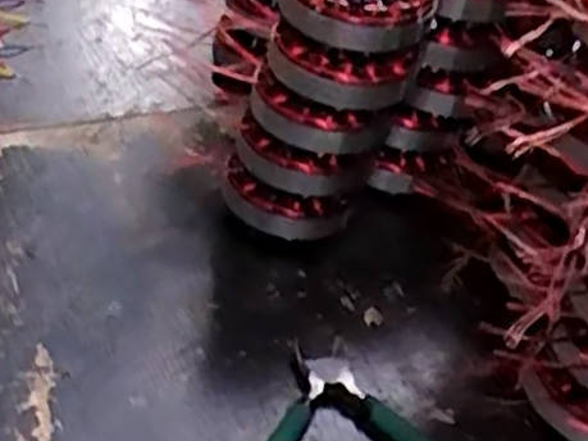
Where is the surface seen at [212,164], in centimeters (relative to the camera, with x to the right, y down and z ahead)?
(-5.4, -3.7, 61.5)

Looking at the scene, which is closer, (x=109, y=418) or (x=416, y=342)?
(x=109, y=418)

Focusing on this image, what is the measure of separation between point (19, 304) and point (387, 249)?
0.761ft

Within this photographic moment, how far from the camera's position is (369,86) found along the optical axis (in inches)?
20.61

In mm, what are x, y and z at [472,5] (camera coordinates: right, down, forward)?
(107, -129, 567)

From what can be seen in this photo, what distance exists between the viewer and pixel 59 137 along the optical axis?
0.643 meters

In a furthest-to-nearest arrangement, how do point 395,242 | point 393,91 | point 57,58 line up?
point 57,58
point 395,242
point 393,91

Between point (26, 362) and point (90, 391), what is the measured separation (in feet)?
0.124

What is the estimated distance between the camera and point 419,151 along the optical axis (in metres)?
0.617

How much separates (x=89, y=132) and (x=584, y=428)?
0.376 m

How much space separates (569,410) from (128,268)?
25.9cm

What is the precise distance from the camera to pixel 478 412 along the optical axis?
0.498 metres

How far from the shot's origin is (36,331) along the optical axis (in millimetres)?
496

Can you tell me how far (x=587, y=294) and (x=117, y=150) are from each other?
32.8cm

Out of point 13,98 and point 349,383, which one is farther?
point 13,98

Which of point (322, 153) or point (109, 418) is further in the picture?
point (322, 153)

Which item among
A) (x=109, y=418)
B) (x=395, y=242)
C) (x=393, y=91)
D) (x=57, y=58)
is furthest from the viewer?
(x=57, y=58)

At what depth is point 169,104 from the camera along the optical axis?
69.4cm

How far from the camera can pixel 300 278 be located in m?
0.567

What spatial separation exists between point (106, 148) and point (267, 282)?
6.34 inches

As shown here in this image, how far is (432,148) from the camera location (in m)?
0.615

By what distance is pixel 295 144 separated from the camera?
547 mm

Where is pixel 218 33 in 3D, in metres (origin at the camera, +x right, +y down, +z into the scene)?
(-0.059, -0.145, 0.724)
